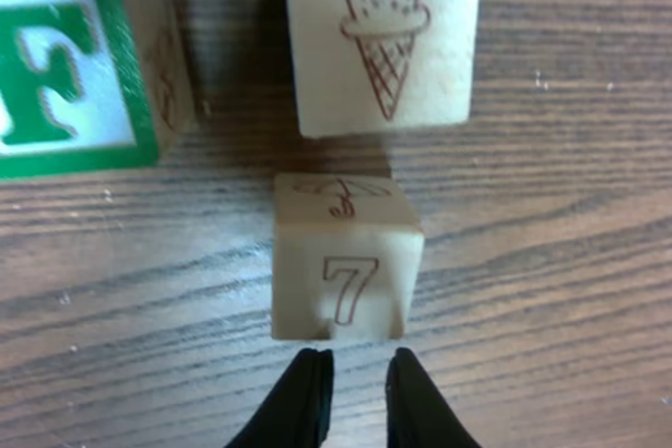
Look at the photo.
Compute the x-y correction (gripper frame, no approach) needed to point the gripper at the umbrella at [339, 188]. The sideways and vertical offset from the gripper's axis to the umbrella at [339, 188] is 0.1 centimetres left and 3.6 centimetres up.
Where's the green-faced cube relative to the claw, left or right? The green-faced cube lies to the gripper's left.
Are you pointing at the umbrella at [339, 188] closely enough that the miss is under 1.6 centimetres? no
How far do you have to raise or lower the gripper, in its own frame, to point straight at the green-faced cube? The up/down offset of the green-faced cube from the tool axis, in the tool frame, is 6.4 centimetres up.
